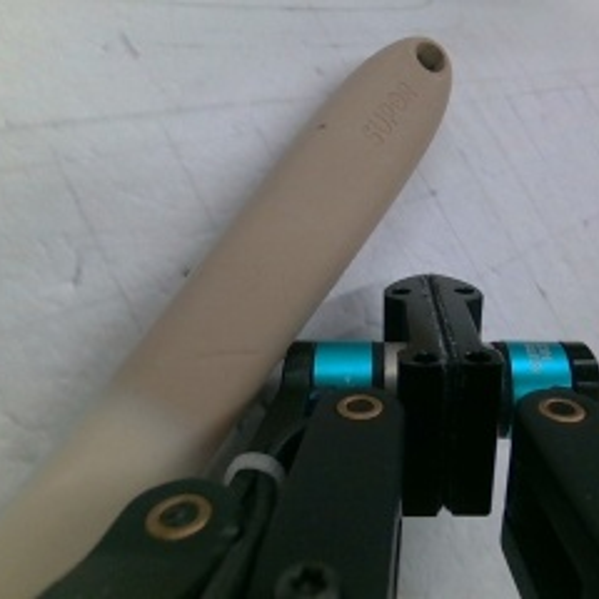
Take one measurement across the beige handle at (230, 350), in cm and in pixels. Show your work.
Real size: about 1.6 cm
Endpoints: (172, 305), (266, 378)
Apparent size = sqrt((266 - 172)^2 + (378 - 305)^2) = 119 px
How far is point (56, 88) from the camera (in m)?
0.09
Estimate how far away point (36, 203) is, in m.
0.08
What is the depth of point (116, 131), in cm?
9.3
